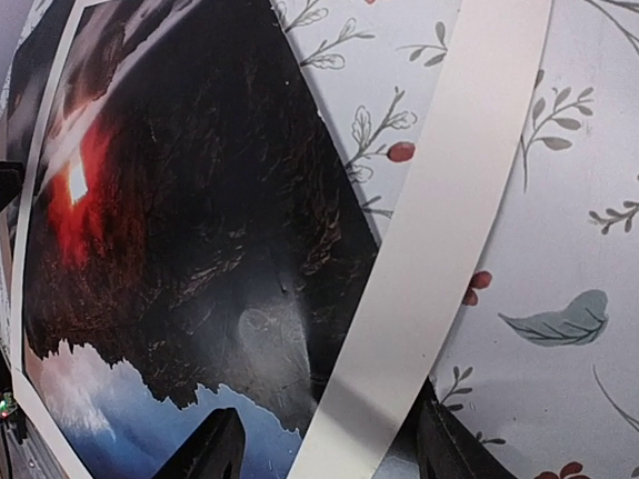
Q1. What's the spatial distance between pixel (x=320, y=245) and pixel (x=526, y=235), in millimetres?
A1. Around 57 millimetres.

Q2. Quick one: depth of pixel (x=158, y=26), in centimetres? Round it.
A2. 15 centimetres.

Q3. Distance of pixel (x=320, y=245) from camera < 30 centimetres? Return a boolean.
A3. true

